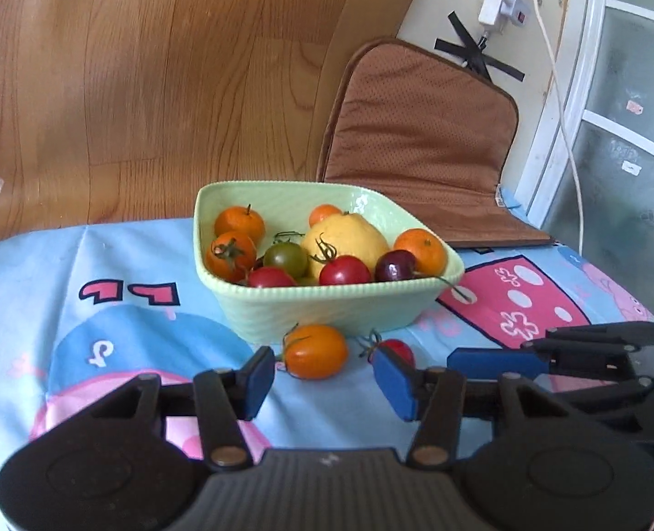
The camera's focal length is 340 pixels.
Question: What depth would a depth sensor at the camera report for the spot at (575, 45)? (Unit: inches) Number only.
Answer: 17.0

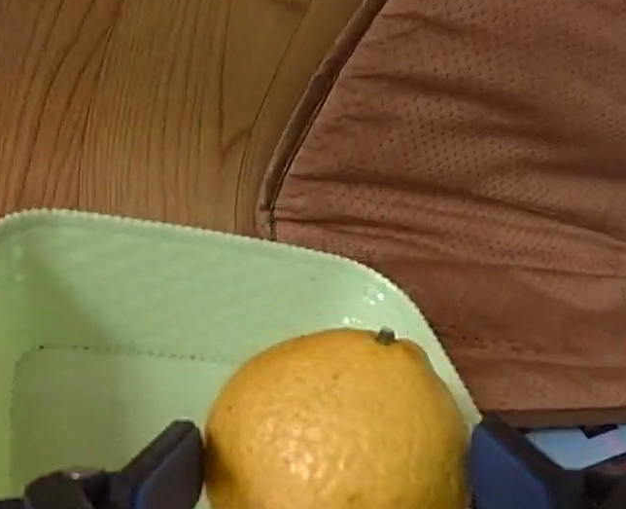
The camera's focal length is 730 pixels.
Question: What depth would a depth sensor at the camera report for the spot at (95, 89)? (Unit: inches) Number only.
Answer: 12.8

